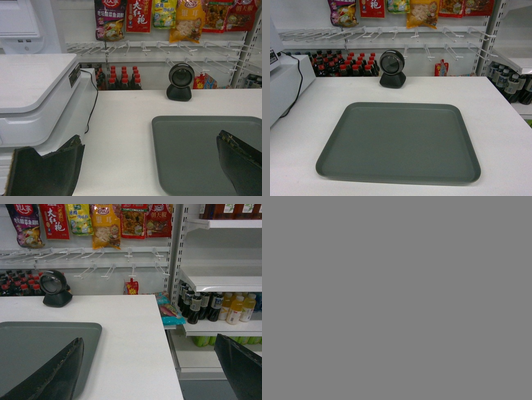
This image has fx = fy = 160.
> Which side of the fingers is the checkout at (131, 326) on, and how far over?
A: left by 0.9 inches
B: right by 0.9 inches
A
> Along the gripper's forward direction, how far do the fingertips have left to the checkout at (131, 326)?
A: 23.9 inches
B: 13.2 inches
B
